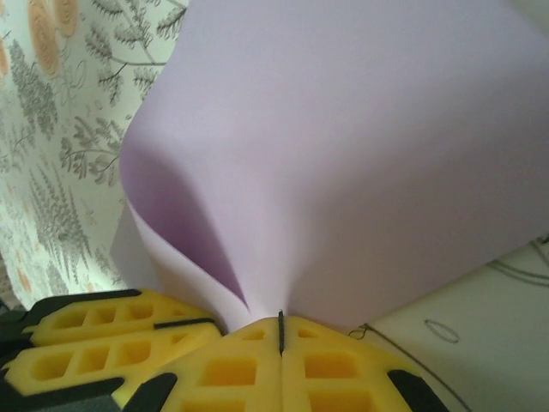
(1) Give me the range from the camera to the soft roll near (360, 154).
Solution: 72 millimetres
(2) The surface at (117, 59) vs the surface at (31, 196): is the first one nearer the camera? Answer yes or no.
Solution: yes
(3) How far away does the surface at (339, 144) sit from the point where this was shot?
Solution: 75 millimetres
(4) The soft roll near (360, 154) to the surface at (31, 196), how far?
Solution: 335 millimetres
